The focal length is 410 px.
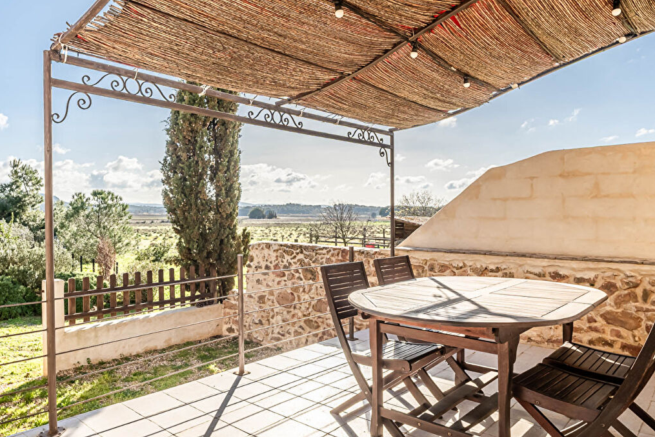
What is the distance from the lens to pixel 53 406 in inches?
83.8

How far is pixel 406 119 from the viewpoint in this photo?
4.82m

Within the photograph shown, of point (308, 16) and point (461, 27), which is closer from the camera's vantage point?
point (308, 16)

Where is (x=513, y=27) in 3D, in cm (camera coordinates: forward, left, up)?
(330, -122, 128)

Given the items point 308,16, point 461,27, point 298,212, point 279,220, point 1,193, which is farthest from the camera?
point 279,220

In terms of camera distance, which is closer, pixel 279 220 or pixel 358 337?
pixel 358 337

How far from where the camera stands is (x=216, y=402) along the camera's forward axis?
2787 mm

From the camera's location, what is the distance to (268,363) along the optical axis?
3.71m

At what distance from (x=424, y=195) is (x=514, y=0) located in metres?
19.7

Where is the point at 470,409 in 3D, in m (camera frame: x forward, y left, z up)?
(2.84, -0.93, -1.30)

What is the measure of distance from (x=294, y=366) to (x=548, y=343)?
8.89 ft

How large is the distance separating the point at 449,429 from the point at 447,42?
264 centimetres

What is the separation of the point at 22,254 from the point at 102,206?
228 inches

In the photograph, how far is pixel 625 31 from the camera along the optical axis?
140 inches

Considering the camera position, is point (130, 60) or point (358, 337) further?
point (358, 337)

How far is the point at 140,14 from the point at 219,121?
7611mm

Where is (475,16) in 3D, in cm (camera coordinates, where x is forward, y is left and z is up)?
(311, -91, 130)

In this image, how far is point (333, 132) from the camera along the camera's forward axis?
448cm

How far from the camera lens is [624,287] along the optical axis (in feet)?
14.4

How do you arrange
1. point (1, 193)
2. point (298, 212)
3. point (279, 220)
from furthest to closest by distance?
point (279, 220) → point (298, 212) → point (1, 193)

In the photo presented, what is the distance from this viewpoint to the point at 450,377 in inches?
136

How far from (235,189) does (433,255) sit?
18.3 ft

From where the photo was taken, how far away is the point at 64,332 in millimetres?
5312
